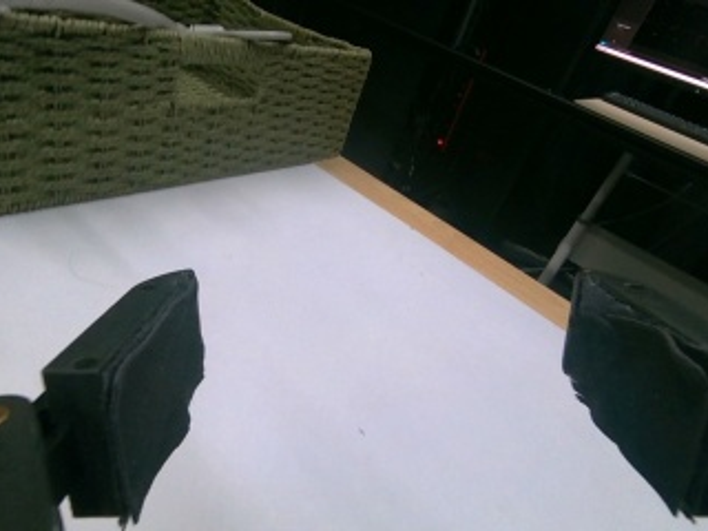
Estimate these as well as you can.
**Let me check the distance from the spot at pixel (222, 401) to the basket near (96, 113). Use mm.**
211 millimeters

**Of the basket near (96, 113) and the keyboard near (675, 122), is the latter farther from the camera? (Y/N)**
Y

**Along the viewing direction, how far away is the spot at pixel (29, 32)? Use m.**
0.258 meters

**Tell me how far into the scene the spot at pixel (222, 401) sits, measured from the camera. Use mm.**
240 millimeters

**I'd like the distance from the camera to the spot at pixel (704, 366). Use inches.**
2.6 inches

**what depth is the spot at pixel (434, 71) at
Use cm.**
169.8 centimeters

